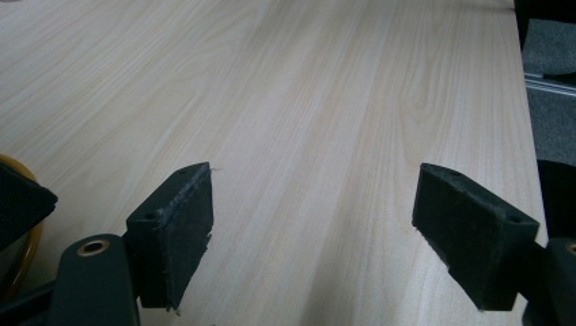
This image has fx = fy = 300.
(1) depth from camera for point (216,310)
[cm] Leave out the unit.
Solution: 13.6
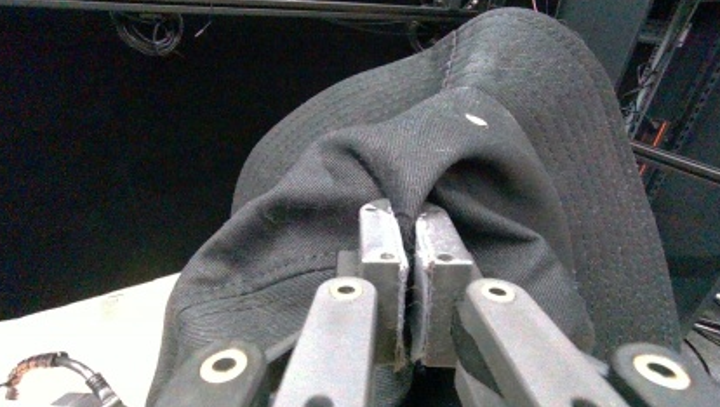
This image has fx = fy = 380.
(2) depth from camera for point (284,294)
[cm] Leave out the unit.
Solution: 10.8
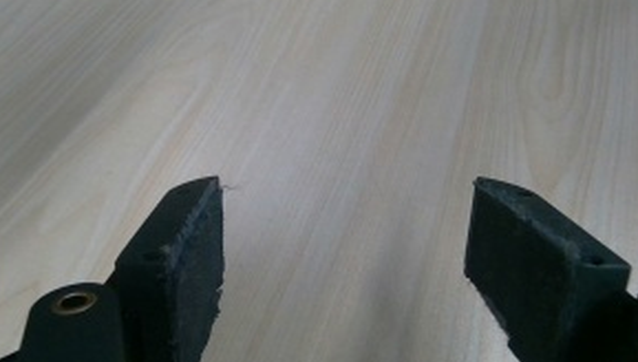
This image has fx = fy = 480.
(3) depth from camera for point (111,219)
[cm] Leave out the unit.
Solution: 19.0
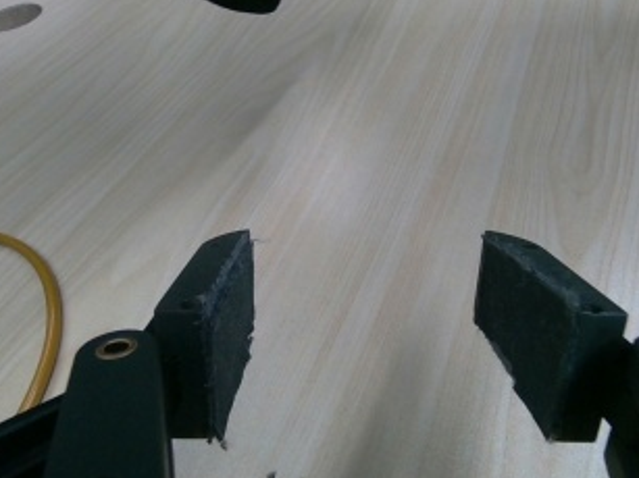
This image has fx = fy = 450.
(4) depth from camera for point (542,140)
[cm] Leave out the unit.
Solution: 23.0
